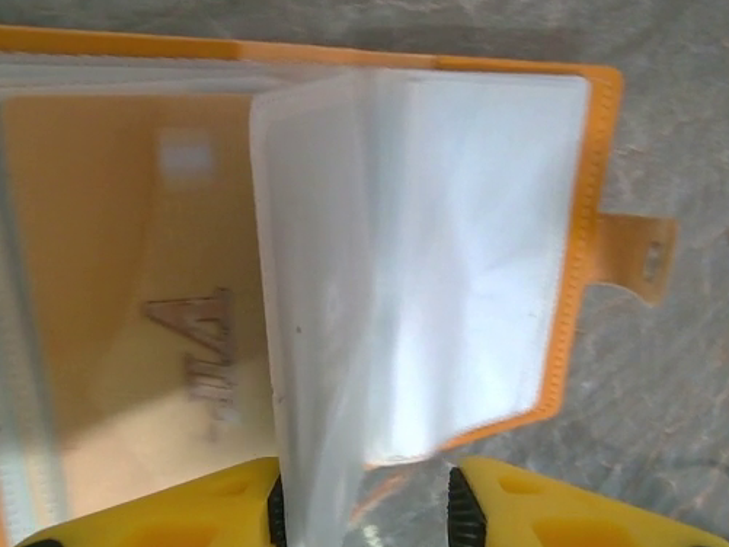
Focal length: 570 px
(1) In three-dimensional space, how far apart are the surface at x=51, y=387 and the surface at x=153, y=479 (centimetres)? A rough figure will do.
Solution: 3 centimeters
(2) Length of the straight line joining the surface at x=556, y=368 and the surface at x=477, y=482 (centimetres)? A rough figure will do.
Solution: 11 centimeters
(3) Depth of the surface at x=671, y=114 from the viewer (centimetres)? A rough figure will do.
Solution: 19 centimeters
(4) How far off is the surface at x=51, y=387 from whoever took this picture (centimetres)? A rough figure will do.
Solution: 10 centimeters
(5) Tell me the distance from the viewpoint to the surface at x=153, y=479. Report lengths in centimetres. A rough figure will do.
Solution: 12 centimeters
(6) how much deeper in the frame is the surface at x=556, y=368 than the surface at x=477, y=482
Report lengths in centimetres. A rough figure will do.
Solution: 10 centimeters
